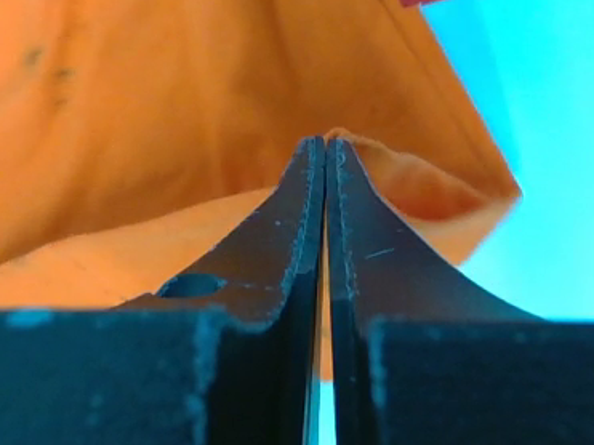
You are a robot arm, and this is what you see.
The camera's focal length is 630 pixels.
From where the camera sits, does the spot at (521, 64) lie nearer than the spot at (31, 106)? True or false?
true
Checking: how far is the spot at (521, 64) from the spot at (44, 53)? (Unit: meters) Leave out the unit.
0.275
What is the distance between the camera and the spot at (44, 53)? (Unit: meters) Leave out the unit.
0.350
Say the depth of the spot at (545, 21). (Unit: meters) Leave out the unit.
0.276
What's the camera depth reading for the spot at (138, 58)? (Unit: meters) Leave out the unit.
0.333
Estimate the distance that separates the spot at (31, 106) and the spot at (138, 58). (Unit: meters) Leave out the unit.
0.078
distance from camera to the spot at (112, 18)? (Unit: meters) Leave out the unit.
0.335
